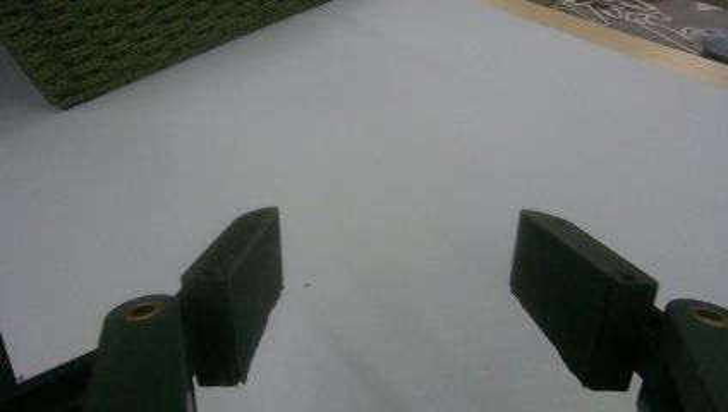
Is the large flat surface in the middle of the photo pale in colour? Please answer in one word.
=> Yes
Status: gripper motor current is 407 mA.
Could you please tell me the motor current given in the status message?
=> It is 407 mA.
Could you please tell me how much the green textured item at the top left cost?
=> I'm afraid I can't tell its price from the photo.
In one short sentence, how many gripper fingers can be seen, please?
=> There are two gripper fingers in view.
The basket at x=129, y=43: more than 7.8 inches from the lens or not?
=> Yes.
For this image, determine the depth of pixel x=517, y=323. I need it in inches. Roughly is fine. Write numbers in words.
=> Seven inches.
